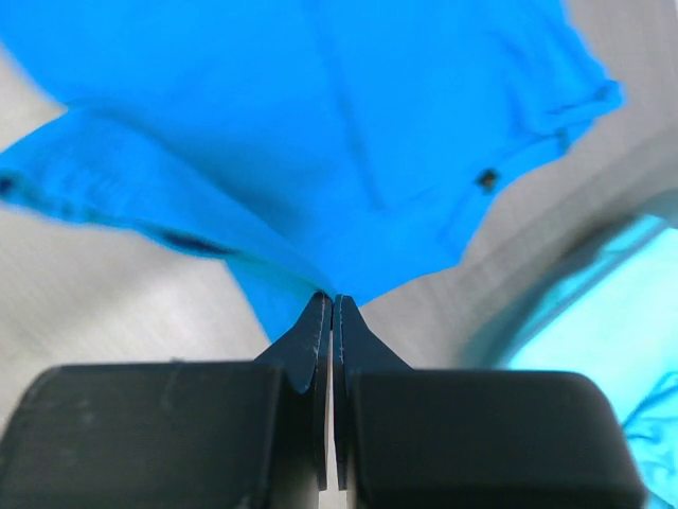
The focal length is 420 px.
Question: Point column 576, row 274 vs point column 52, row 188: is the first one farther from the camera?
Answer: Yes.

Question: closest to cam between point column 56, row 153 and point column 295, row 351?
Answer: Point column 295, row 351.

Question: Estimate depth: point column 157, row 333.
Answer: About 27.4cm.

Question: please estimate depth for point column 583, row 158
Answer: About 36.3cm.

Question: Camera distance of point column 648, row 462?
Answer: About 35.2cm.

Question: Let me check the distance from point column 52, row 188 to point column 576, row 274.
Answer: About 37.1cm.

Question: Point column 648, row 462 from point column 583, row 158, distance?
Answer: About 26.8cm.

